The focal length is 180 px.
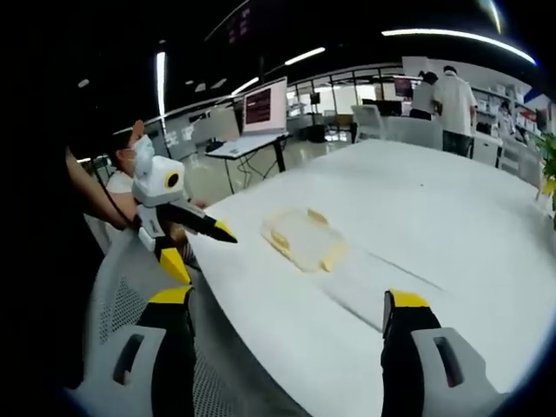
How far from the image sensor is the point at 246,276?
304mm

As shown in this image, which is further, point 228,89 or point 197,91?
point 228,89

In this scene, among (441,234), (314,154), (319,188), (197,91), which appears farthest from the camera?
(197,91)

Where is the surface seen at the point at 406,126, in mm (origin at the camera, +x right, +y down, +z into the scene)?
(939, -662, 1089)

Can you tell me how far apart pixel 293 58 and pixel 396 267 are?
557.8cm

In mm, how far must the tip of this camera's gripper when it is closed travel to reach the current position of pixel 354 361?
139

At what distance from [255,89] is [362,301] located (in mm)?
931

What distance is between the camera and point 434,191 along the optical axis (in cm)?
40.8

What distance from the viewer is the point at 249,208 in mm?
518

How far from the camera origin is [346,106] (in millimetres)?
4396

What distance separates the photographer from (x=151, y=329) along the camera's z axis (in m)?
0.06

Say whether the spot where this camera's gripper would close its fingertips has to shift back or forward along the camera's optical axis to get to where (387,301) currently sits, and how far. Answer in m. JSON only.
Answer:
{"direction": "back", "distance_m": 0.040}

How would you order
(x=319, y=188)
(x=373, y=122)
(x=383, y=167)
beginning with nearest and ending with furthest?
(x=319, y=188) < (x=383, y=167) < (x=373, y=122)

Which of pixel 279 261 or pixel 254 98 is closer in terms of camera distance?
pixel 279 261

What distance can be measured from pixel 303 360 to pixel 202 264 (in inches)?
10.76

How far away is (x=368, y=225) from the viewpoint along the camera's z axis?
35.6cm

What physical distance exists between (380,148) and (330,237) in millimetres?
754

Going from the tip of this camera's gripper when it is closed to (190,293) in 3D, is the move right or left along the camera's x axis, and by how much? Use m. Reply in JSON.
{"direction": "left", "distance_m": 0.069}

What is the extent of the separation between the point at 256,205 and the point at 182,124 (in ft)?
16.96

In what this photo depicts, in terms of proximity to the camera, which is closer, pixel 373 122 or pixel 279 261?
pixel 279 261

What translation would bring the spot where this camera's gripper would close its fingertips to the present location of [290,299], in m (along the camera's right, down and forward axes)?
(-0.003, 0.073, 0.122)

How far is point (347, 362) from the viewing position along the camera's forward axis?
150 millimetres

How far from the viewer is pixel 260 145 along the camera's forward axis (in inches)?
24.98

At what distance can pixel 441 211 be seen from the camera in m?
0.33

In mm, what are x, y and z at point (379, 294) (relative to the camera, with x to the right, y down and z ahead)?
(135, 118, 220)

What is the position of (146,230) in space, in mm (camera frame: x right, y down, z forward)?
(-175, 24, 184)

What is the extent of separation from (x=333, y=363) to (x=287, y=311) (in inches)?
3.95
